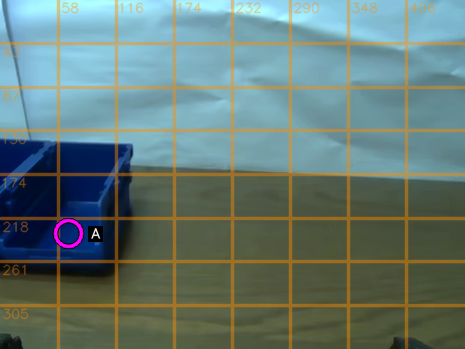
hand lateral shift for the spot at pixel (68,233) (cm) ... left 17.5
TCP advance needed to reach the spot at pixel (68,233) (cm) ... 26.9
